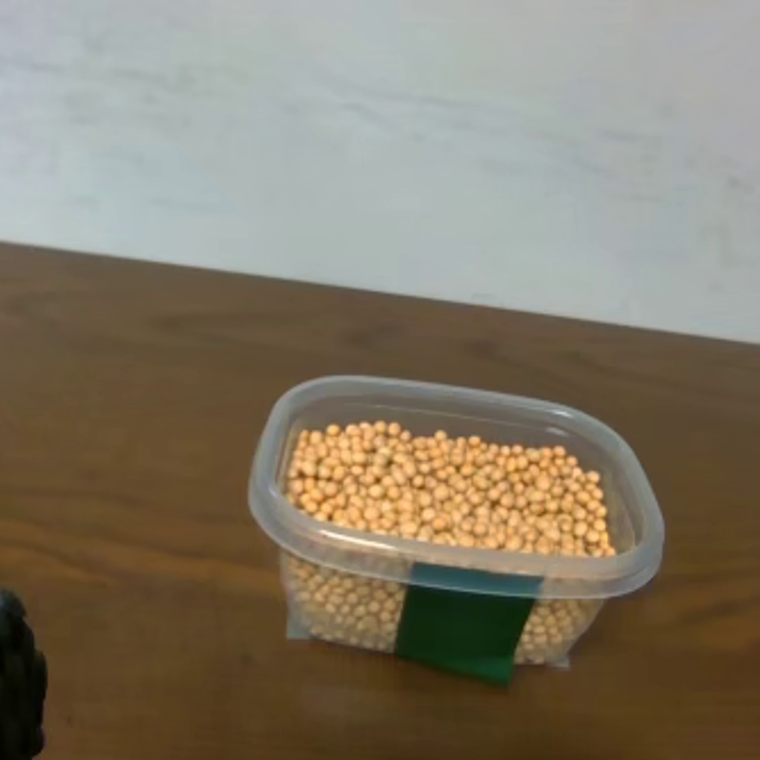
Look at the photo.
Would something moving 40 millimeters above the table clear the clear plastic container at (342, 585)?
nope
